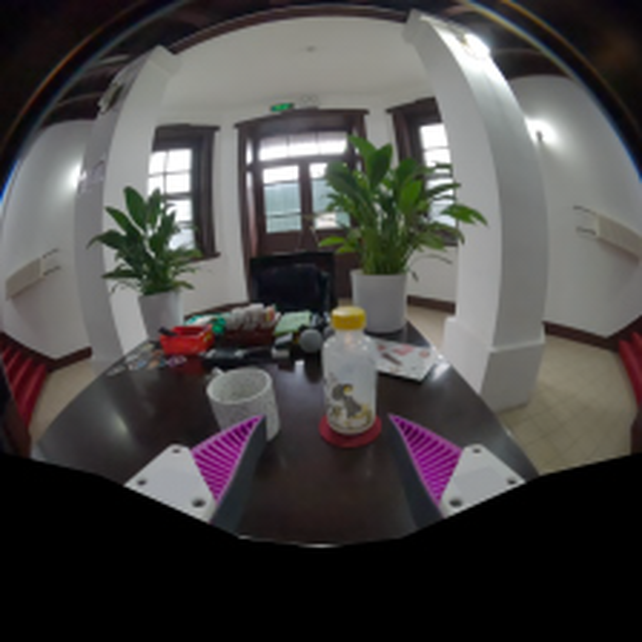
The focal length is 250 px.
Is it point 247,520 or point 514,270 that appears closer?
point 247,520

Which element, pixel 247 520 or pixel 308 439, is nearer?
pixel 247 520

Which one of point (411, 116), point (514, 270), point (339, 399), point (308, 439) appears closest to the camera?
point (339, 399)

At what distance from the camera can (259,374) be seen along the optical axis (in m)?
0.350

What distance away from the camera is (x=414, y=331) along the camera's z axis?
66.2cm

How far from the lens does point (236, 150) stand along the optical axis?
109.48 inches

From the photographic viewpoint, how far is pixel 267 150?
10.154ft

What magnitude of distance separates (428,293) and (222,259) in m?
2.841

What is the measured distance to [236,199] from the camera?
3023 millimetres

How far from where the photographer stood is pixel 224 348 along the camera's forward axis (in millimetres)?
593

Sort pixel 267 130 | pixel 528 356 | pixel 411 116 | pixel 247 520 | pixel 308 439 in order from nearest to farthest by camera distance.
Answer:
pixel 247 520, pixel 308 439, pixel 528 356, pixel 411 116, pixel 267 130

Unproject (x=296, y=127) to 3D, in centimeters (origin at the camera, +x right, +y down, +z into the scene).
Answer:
(-37.2, -285.5, 288.2)

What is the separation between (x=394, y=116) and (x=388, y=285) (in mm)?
3446

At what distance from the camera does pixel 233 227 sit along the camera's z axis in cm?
315.1

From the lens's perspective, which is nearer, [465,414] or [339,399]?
[339,399]

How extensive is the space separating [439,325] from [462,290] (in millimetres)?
1279

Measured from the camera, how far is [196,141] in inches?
103.24

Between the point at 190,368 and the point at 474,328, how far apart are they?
4.485 ft

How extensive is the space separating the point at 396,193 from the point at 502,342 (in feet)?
3.135

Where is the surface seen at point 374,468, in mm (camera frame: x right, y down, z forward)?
(62, 177, 256)

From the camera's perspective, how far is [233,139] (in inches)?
106.83

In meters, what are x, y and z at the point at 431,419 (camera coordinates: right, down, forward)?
(0.162, 0.147, 0.325)

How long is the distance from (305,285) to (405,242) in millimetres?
545
